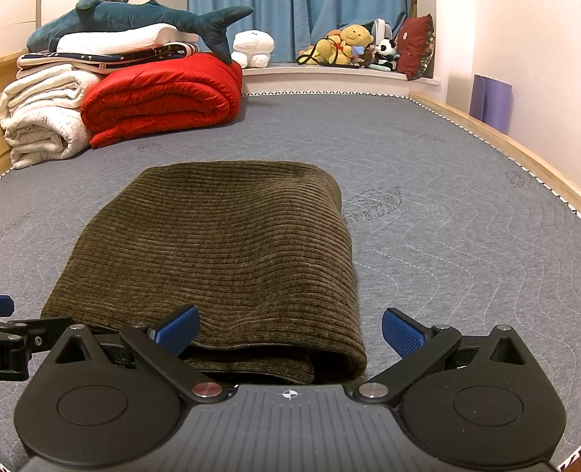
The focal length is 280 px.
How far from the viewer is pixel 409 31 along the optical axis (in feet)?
3.864

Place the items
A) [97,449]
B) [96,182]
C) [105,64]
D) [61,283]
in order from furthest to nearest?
[105,64]
[96,182]
[61,283]
[97,449]

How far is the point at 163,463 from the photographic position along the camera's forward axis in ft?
0.108

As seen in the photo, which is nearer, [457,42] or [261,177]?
[261,177]

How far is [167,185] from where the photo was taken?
0.313 metres

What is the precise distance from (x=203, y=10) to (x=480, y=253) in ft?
7.271

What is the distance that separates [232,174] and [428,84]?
5.088 feet

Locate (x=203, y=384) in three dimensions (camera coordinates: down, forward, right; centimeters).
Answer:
(3.6, 5.9, -2.1)

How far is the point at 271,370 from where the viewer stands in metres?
0.173

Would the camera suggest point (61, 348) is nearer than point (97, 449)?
No

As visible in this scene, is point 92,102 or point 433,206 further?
point 92,102

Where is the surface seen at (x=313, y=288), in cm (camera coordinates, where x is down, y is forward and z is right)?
(3.8, 20.4, 1.7)

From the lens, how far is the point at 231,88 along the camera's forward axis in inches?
35.29

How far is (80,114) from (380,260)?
3.754 ft

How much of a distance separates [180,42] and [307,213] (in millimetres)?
1005

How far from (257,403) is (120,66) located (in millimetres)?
1187

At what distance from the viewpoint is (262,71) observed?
4.067 feet

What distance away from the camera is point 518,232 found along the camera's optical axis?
38.4 cm

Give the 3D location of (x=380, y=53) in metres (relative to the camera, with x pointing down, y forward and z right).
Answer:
(-1.099, 1.375, 0.538)

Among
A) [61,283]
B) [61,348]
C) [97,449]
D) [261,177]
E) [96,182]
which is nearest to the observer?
[97,449]

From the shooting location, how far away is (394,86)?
1.344 m

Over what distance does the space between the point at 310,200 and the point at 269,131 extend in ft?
2.026

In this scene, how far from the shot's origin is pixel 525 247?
0.350 meters
